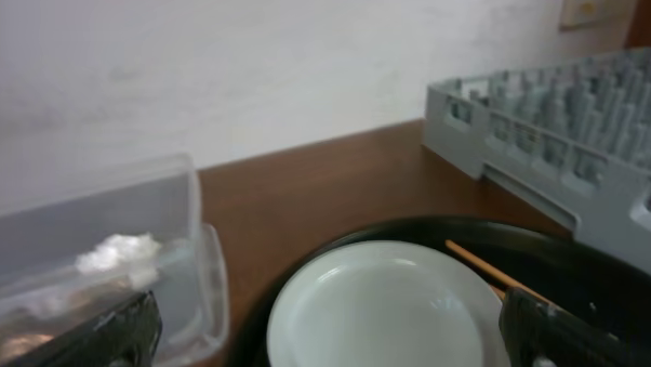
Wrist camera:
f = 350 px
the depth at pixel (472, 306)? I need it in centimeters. Pixel (472, 306) sits about 29.3 centimeters away.
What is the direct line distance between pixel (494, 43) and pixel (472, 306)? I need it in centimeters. Somewhere around 63.2 centimeters.
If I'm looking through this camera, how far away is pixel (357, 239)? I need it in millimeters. 370 millimeters or so.
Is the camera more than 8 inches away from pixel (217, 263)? Yes
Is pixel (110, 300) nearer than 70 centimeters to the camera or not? Yes
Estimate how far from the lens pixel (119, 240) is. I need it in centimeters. 36.7 centimeters.
